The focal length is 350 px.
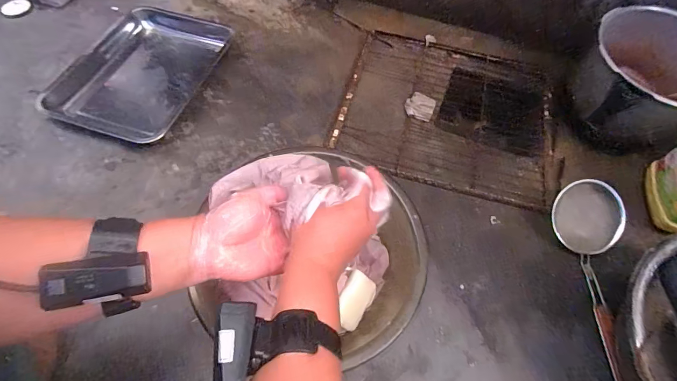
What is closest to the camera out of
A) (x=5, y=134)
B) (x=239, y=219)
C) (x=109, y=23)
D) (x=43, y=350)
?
(x=239, y=219)

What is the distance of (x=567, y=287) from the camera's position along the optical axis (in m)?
0.633

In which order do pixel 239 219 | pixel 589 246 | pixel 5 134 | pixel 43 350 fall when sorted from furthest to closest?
pixel 5 134 → pixel 589 246 → pixel 43 350 → pixel 239 219

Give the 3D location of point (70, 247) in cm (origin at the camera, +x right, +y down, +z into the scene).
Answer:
(-21.9, 4.7, 28.6)

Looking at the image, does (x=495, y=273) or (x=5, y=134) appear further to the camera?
(x=5, y=134)

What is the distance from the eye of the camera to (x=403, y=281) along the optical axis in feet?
1.889

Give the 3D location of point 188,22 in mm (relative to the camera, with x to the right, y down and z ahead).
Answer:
(-376, -422, 876)

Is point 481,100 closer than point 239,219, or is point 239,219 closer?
point 239,219

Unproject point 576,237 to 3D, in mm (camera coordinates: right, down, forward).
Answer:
(437, 87, 643)

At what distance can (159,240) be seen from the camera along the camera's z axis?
0.325m

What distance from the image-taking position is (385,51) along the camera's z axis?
88.8 cm

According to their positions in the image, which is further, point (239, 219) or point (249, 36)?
point (249, 36)

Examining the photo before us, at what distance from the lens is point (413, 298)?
1.538ft

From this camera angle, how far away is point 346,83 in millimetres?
835

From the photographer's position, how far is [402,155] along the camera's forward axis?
74.4 centimetres

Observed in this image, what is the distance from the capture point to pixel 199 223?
34.2cm

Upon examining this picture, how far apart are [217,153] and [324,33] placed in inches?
18.31

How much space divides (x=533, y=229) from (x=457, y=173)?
17.8cm

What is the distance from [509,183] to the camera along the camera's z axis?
2.355ft

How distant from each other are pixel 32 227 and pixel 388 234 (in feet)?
1.538

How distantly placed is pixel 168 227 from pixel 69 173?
50.6 cm

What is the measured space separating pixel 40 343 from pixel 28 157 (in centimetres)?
40.0

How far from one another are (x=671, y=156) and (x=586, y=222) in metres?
0.195
